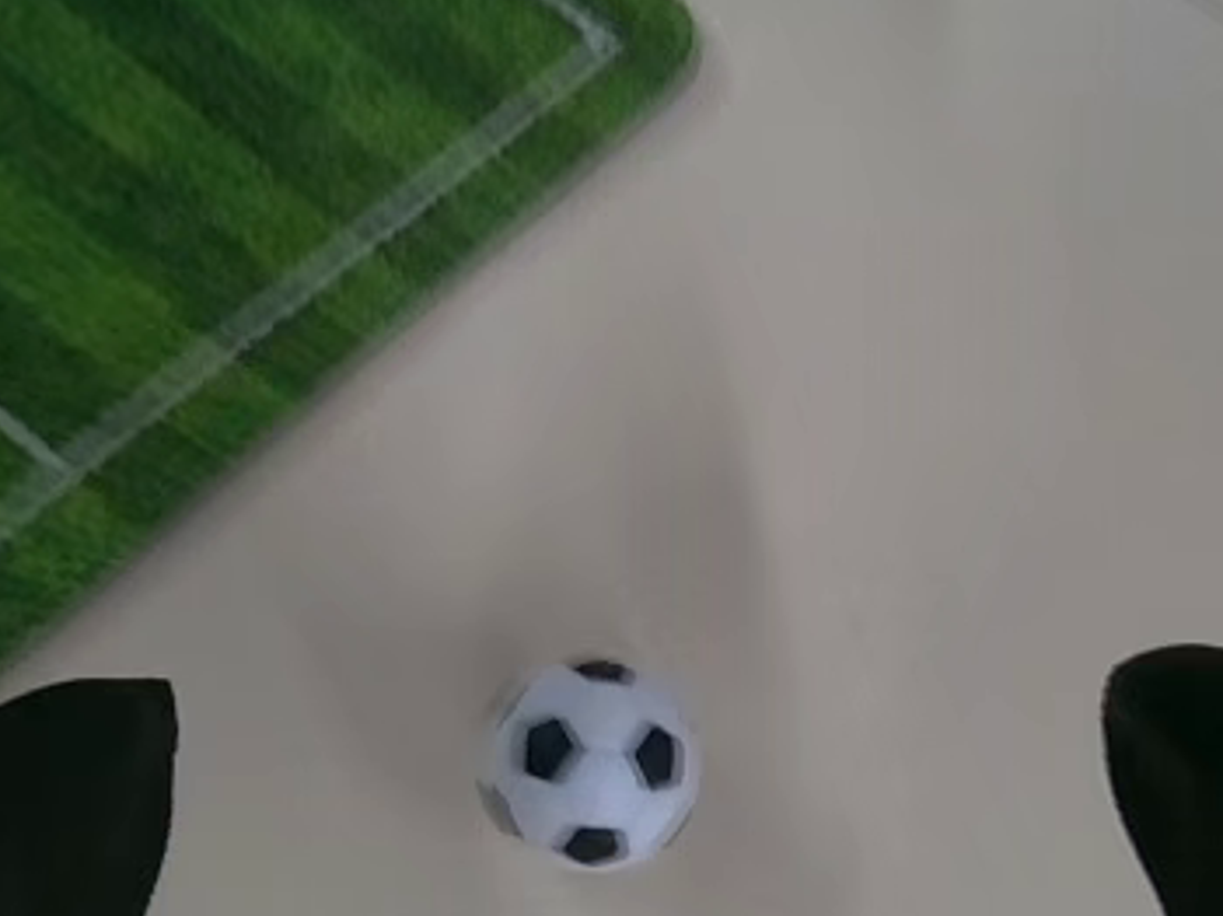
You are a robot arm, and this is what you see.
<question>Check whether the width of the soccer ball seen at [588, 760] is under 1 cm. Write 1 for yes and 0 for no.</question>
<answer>0</answer>
